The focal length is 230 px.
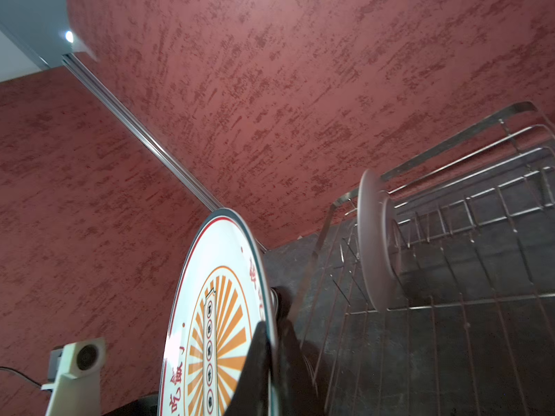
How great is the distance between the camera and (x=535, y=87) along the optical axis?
0.355 m

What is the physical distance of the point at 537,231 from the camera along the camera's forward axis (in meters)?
0.289

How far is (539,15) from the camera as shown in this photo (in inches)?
12.26

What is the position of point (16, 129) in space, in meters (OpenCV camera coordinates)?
(-0.737, -0.208, 0.630)

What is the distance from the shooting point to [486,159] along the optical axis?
0.426 metres

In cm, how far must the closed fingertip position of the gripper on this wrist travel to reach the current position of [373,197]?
23.3

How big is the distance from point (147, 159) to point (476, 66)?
0.906 m

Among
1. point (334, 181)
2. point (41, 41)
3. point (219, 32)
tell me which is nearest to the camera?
point (219, 32)

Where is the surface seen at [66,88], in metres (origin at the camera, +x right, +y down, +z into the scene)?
(-0.695, -0.368, 0.738)

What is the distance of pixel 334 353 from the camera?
1.241 ft

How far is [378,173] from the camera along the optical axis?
1.792 feet

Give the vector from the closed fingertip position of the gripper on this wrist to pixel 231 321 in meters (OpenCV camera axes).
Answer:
(-0.023, 0.015, 0.044)

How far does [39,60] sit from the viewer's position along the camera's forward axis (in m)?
0.728

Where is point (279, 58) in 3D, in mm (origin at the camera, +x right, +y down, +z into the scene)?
(3, -289, 476)

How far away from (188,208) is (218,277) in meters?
0.755

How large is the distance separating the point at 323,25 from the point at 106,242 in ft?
2.492

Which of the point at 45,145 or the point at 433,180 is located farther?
the point at 45,145

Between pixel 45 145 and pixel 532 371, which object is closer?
pixel 532 371

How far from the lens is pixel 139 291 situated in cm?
69.1

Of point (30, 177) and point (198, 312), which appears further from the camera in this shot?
point (30, 177)

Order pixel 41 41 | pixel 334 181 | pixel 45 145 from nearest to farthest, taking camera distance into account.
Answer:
pixel 334 181 < pixel 45 145 < pixel 41 41

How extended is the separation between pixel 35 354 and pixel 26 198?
1.196ft

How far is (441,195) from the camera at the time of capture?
444mm

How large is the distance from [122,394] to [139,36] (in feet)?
2.855

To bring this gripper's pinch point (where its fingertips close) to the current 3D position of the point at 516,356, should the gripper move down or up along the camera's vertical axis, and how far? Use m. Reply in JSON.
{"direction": "down", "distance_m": 0.082}

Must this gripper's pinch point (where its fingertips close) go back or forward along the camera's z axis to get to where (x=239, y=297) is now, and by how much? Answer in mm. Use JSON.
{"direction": "forward", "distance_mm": 43}

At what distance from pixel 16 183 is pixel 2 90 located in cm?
27.4
